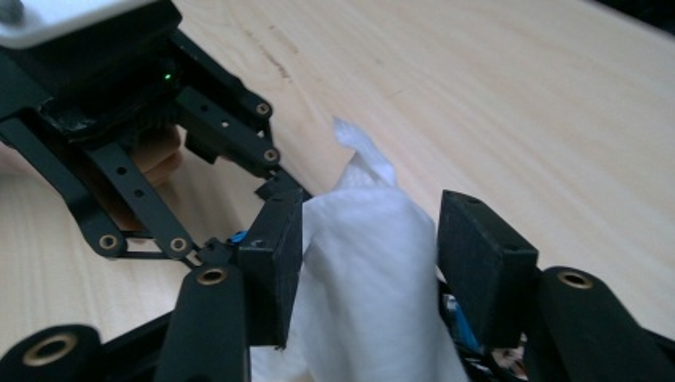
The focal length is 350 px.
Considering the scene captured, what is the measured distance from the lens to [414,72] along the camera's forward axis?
302mm

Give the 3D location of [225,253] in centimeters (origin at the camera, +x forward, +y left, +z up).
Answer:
(13.3, 4.3, -2.4)

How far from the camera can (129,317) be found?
183 mm

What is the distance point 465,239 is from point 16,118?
145 millimetres

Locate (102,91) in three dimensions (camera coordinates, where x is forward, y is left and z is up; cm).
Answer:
(12.5, 8.5, 3.6)

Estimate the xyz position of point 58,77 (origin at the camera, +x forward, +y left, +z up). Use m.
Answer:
(0.104, 0.084, 0.034)

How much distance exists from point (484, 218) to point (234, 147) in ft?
0.357

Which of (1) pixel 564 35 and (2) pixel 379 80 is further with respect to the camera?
(1) pixel 564 35

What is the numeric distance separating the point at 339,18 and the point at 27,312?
0.345 metres

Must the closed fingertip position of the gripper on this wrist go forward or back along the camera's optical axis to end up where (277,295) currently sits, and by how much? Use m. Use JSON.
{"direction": "back", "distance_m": 0.042}

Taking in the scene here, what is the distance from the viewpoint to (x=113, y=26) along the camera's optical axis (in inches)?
4.17

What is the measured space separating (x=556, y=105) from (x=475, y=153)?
9.1 centimetres

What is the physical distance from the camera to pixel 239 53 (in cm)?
32.4

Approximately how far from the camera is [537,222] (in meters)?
0.213

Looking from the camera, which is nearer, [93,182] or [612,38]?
[93,182]

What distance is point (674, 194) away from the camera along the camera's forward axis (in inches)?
8.74

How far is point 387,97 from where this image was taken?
28.3 cm

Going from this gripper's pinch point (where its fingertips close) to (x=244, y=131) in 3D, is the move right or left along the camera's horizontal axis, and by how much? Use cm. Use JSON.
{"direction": "left", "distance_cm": 4.9}

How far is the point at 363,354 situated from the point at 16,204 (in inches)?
10.41

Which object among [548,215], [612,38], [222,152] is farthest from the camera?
[612,38]

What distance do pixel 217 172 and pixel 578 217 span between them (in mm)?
236

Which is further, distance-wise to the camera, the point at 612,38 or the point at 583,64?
the point at 612,38

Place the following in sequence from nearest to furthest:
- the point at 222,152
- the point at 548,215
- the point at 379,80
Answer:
1. the point at 222,152
2. the point at 548,215
3. the point at 379,80

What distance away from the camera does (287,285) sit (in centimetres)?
7.7

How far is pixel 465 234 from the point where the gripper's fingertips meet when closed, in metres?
0.037

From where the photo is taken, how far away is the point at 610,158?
0.791ft

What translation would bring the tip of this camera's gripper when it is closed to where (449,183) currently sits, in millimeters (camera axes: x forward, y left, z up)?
(118, -66, 11)
